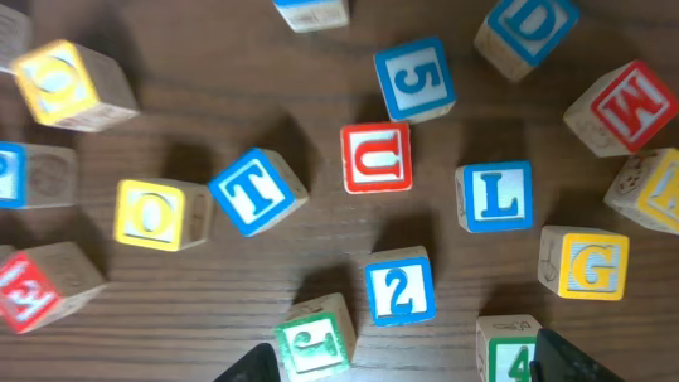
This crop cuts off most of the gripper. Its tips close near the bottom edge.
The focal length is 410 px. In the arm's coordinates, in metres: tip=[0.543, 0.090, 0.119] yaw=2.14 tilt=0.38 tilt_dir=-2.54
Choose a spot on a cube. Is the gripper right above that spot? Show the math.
Cube: pixel (72, 80)
Where the gripper would land: (397, 288)
Gap right in the picture ≈ -0.146 m
Gap up in the picture ≈ 0.092 m
Picture right, in the arm's axes = (cos(yaw), sin(yaw)) = (cos(2.14), sin(2.14)) = (-0.539, 0.842)
Picture up, in the arm's axes = (-sin(yaw), cos(yaw)) = (-0.842, -0.539)
Move = gap right · picture right + gap up · picture up = -0.146 · (-0.539, 0.842) + 0.092 · (-0.842, -0.539) = (0.001, -0.173) m
New position = tip + move = (0.543, 0.090) + (0.001, -0.173) = (0.544, -0.083) m
Length of the move = √(0.001² + (-0.173)²) = 0.173 m
Lined up (within 0.02 m)? 0.173 ≥ 0.02, so no
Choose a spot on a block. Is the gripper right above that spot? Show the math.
Block: pixel (416, 81)
Where the gripper would land: (397, 288)
Gap right in the picture ≈ 0.008 m
Gap up in the picture ≈ 0.092 m
Picture right, in the arm's axes = (cos(yaw), sin(yaw)) = (cos(2.14), sin(2.14)) = (-0.539, 0.842)
Picture up, in the arm's axes = (-sin(yaw), cos(yaw)) = (-0.842, -0.539)
Move = gap right · picture right + gap up · picture up = 0.008 · (-0.539, 0.842) + 0.092 · (-0.842, -0.539) = (-0.082, -0.043) m
New position = tip + move = (0.543, 0.090) + (-0.082, -0.043) = (0.461, 0.047) m
Length of the move = √((-0.082)² + (-0.043)²) = 0.093 m
Lined up (within 0.02 m)? 0.093 ≥ 0.02, so no
